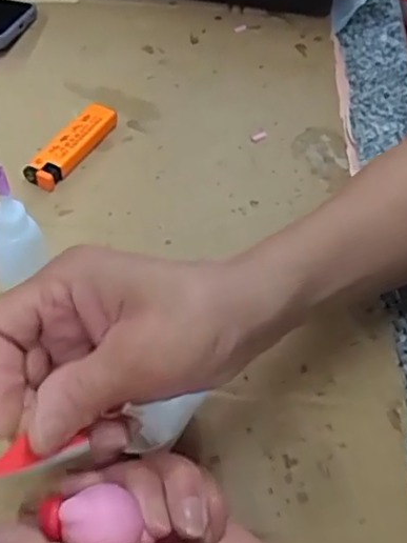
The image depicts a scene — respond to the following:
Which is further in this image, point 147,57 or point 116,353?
point 147,57

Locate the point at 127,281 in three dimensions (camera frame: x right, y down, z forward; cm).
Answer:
(-2.9, 0.4, 25.5)

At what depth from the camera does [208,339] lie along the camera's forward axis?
257 mm

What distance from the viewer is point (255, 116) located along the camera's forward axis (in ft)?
1.62

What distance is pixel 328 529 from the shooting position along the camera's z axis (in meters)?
0.31

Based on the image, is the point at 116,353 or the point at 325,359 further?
the point at 325,359

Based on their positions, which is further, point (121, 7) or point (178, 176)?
point (121, 7)

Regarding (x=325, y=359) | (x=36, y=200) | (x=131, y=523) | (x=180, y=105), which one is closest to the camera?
(x=131, y=523)

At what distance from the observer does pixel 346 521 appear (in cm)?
31.7

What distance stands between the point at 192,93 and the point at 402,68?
18.4 centimetres

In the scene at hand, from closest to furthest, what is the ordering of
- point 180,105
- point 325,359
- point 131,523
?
point 131,523 → point 325,359 → point 180,105

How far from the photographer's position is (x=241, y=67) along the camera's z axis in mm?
540

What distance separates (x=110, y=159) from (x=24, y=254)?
0.414 feet

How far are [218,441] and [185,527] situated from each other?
83mm

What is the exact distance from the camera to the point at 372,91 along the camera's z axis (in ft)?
1.76

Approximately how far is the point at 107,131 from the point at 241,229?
0.13 metres

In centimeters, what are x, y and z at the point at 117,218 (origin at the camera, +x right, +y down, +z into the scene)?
(-5.6, -3.5, 42.6)

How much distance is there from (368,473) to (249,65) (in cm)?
34.1

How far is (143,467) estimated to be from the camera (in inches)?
10.58

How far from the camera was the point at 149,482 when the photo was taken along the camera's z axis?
0.863 feet

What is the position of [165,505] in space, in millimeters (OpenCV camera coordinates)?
(-15, 88, 259)

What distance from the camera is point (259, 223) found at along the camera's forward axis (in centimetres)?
43.3

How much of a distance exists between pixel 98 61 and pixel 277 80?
147 mm
